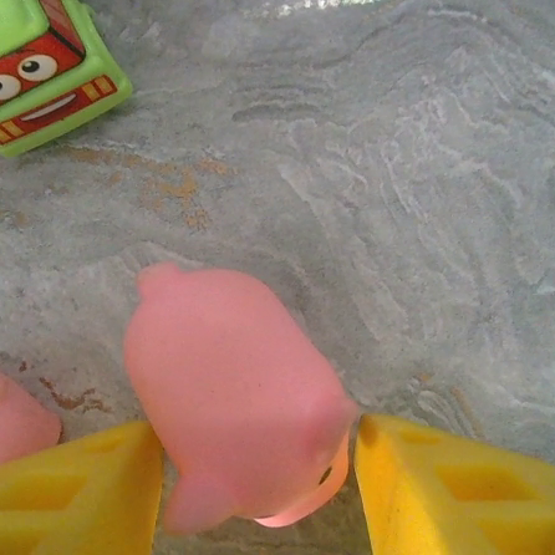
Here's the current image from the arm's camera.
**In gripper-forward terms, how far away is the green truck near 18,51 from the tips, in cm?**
About 1.4 centimetres.

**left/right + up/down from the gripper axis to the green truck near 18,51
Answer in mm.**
It's 39 millimetres left and 69 millimetres up in the gripper's frame.

